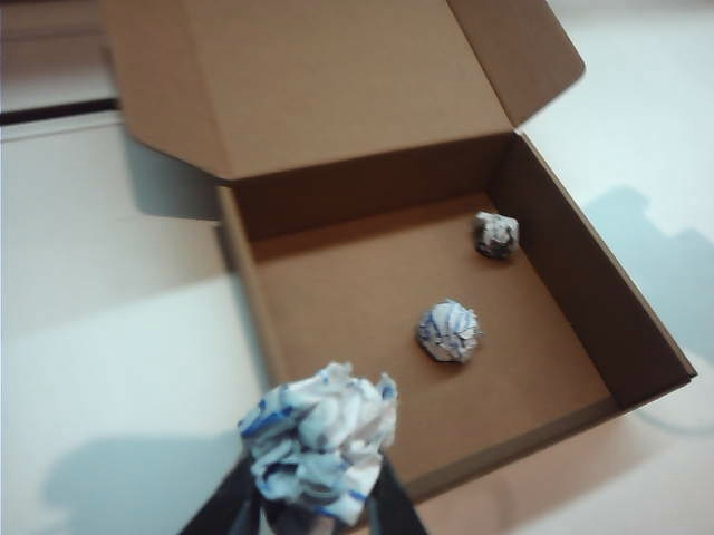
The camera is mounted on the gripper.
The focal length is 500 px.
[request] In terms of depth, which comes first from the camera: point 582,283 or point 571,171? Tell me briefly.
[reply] Should be point 582,283.
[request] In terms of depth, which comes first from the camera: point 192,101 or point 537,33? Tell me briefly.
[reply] Should be point 192,101.
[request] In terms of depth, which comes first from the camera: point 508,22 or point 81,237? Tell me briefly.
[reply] Should be point 81,237.
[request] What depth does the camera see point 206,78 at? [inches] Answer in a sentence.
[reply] That's 12.4 inches.
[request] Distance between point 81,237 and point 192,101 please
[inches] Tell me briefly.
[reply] Around 4.4 inches.
